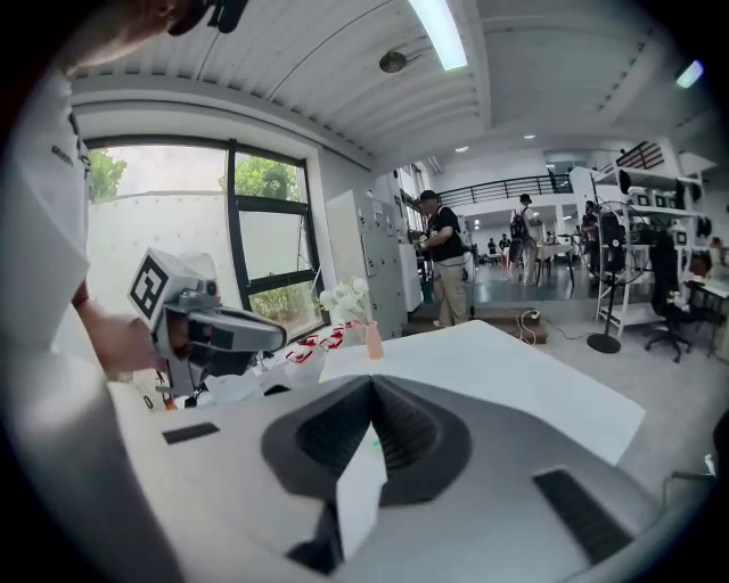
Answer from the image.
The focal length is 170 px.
### How far is point <303, 236> from point <361, 174>? Give it in metres. Reply in plain English.
A straight line from point <303, 236> to point <361, 174> would be 1.4 m long.

### Length of the straight line joining point <306, 249> and point <505, 306>? Give it in metres. Reply in plain English.
From point <306, 249> to point <505, 306> it is 2.8 m.

### Can you tell how far point <361, 174> is from the camera? Give it in metres. Reply in plain English.
Point <361, 174> is at a depth of 2.5 m.

### which one is more distant point <223, 343> or point <306, 249>
Reply in plain English.
Of the two, point <223, 343> and point <306, 249>, the farther is point <306, 249>.

### camera to point <303, 236> distance pls
Give it in metres. Reply in plain English.
Along the camera's viewing axis, point <303, 236> is 2.0 m out.

### What is the distance between the camera and point <242, 247>? Give it in metres. Reply in plain English.
Relative to the camera, point <242, 247> sits at a depth of 1.3 m.

